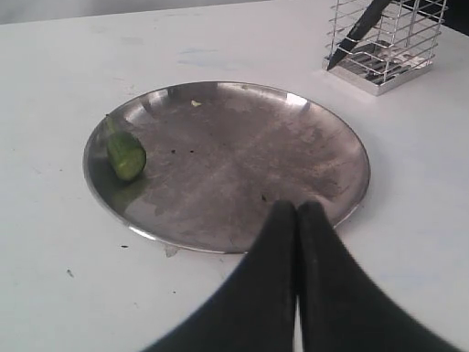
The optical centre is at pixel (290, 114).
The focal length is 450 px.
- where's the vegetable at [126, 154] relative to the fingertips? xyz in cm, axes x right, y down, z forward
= [-14.4, 0.3, 27.2]
